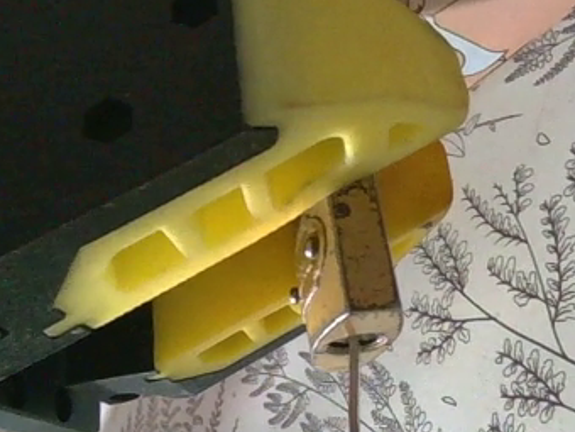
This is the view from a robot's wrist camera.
Report the depth value at the tiny brass-and-silver padlock at <355, 275>.
1) 9cm 2) 2cm 3) 5cm 4) 3cm
1) 9cm
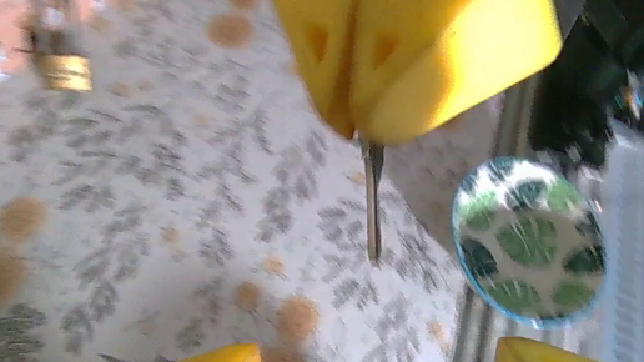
Report the depth value at the tiny brass padlock at <60, 69>.
1) 19cm 2) 36cm
2) 36cm
